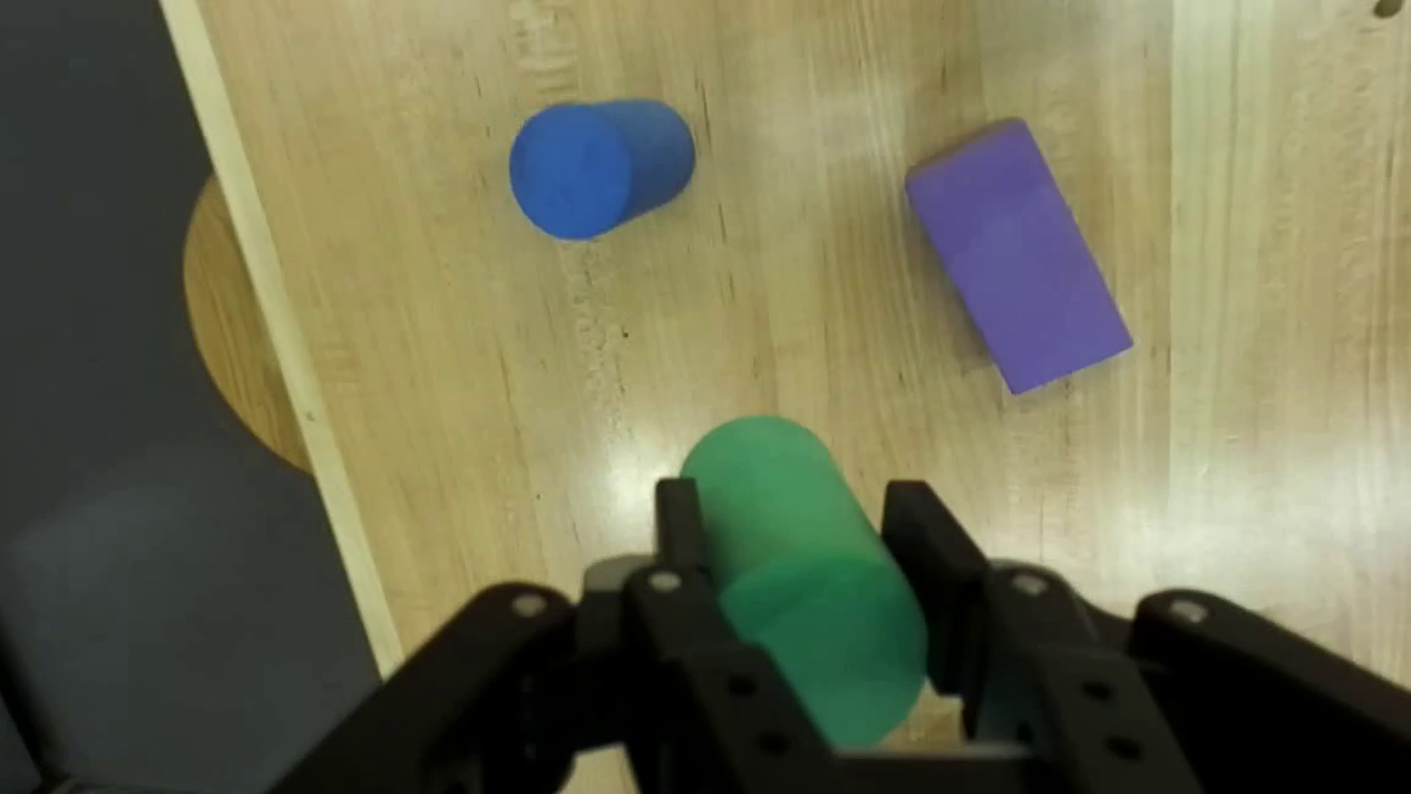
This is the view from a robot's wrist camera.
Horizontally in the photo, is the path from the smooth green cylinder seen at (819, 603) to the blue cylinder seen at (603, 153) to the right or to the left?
left
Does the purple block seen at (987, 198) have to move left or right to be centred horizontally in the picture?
left
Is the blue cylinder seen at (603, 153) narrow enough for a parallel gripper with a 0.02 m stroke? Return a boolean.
false
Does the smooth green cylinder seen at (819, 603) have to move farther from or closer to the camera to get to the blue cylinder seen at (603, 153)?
farther
